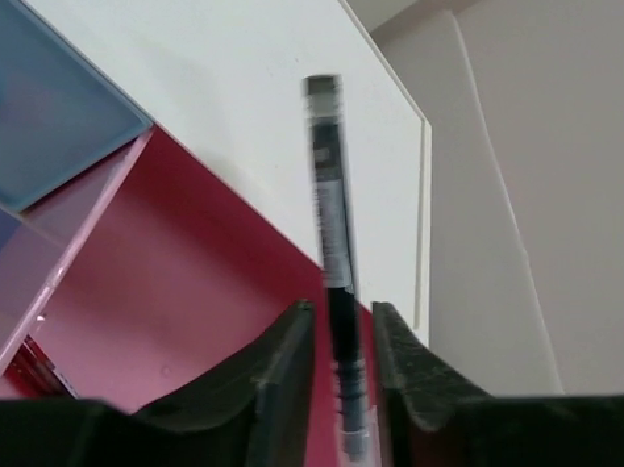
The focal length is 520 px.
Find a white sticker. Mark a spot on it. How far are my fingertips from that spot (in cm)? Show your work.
Where the fingertips would meet: at (342, 311), depth: about 14.9 cm
White sticker: at (328, 191), depth: about 14.3 cm
Ahead = object depth - fingertip depth = 14.3 - 14.9 = -0.6 cm
Right of the fingertips: about -0.4 cm
Down from the fingertips: about -3.4 cm
Straight-line distance = sqrt(ahead^2 + right^2 + down^2) = sqrt((-0.6)^2 + (-0.4)^2 + (-3.4)^2) = 3.5 cm
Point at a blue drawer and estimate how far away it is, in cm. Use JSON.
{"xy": [57, 116], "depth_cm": 14.1}
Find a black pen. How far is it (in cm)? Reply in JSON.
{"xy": [357, 447], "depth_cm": 15.6}
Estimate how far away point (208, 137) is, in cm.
15.6
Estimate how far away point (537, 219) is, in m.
0.531
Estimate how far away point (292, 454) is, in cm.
11.5
